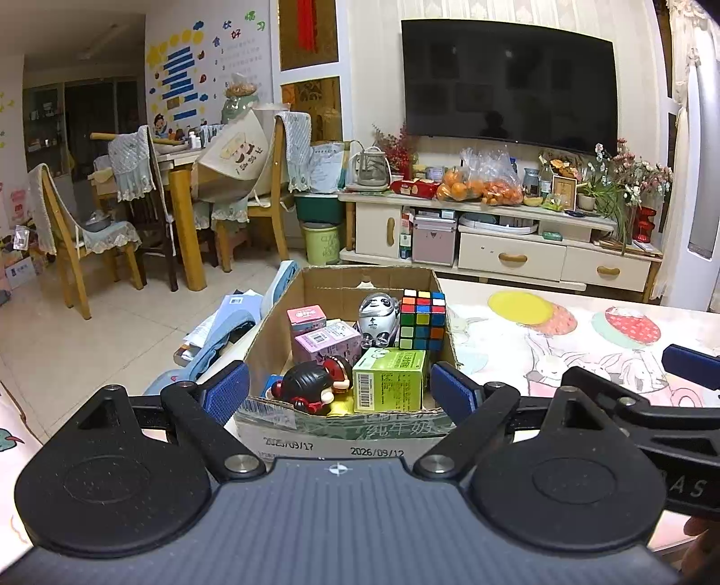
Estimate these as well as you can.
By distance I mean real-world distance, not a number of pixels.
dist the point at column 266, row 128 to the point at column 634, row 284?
Approximately 1.98 meters.
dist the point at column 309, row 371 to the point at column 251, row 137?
Approximately 1.40 meters.
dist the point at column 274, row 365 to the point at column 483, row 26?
Approximately 1.81 meters.
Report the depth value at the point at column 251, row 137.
Depth: 1.42 meters.
